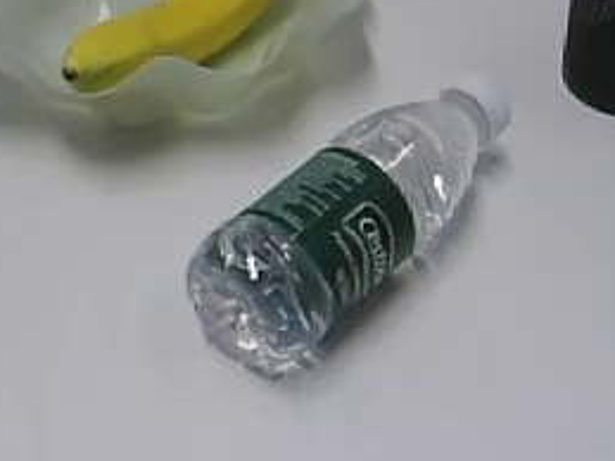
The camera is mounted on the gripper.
If I poke the left side of the bottle at (371, 203), as seen in the image, does it move closer to the banana at (198, 20)? no
If the bottle at (371, 203) had been mistakenly moved to exactly where the banana at (198, 20) is, which way would it need to go back in the image, left or right? right
If the screen darkens row by row starting at the bottom, which of the banana at (198, 20) or the bottle at (371, 203) goes dark first? the bottle
